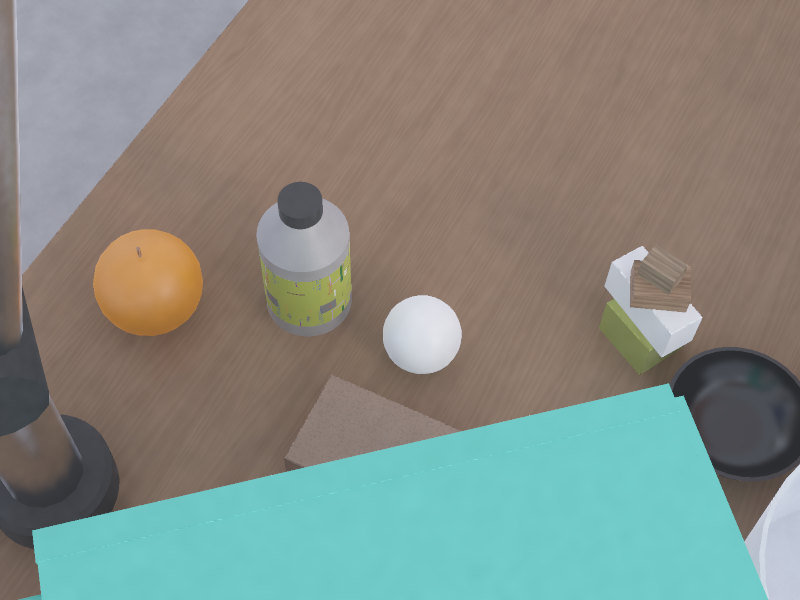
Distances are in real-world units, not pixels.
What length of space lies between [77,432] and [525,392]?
0.317 metres

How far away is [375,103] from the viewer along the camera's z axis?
3.362 feet

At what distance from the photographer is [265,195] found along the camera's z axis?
97.5 centimetres

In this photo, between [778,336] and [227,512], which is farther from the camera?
[778,336]

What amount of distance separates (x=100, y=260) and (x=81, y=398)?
0.101 m

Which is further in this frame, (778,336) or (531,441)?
(778,336)

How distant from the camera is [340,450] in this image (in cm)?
83.9

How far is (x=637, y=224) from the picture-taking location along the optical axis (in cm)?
96.6

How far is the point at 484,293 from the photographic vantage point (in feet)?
3.056

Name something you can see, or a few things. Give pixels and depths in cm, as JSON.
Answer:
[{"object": "ball", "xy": [422, 334], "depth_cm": 85.1}, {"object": "bottle", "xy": [305, 261], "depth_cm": 82.9}]

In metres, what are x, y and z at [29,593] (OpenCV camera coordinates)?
(-0.245, 0.194, 0.807)

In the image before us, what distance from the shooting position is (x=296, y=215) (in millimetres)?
808

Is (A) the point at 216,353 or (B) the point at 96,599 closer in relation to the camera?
(B) the point at 96,599

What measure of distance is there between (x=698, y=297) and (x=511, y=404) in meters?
0.174

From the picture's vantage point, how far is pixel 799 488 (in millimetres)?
791

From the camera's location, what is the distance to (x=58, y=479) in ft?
2.563

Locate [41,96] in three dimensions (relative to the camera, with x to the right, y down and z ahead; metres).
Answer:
(-0.578, -0.328, 1.966)

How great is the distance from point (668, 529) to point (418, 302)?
0.473 metres
